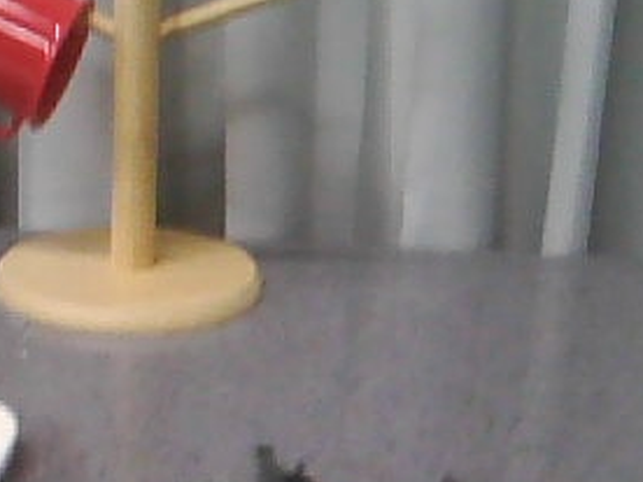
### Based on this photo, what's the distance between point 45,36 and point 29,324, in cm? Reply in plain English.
A string stretched from point 45,36 to point 29,324 would measure 14.5 centimetres.

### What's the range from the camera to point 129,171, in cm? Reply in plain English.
Point 129,171 has a depth from the camera of 60.8 centimetres.

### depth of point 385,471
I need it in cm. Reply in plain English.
The distance from the camera to point 385,471 is 44.8 centimetres.

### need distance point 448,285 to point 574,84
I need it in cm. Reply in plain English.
Point 574,84 lies at a distance from point 448,285 of about 14.4 centimetres.

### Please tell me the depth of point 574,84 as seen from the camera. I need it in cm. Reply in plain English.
The z-distance from the camera to point 574,84 is 70.0 centimetres.

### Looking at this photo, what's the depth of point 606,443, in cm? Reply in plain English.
The distance from the camera to point 606,443 is 48.6 centimetres.

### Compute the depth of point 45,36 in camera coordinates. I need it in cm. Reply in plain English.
The distance between the lens and point 45,36 is 56.7 centimetres.

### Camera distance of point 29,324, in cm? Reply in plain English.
Point 29,324 lies at roughly 57.2 centimetres from the camera.

